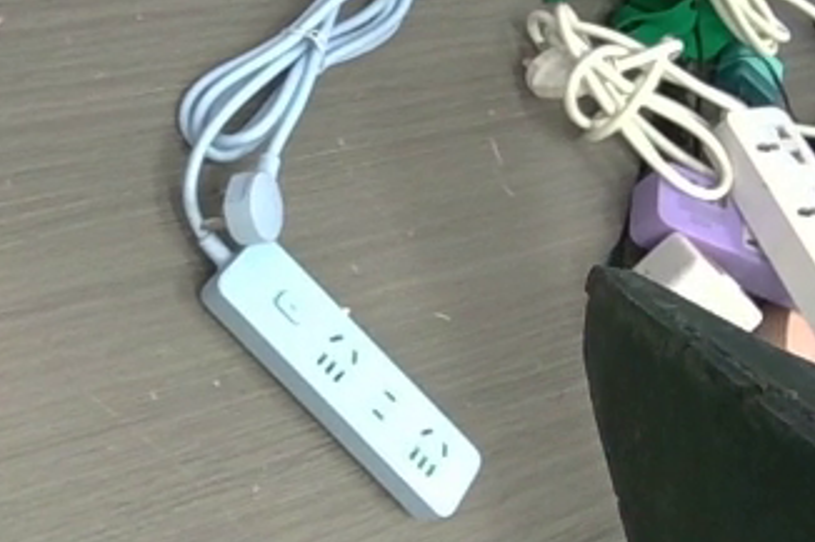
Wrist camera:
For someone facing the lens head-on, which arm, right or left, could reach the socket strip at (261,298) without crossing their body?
right
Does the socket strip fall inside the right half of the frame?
no
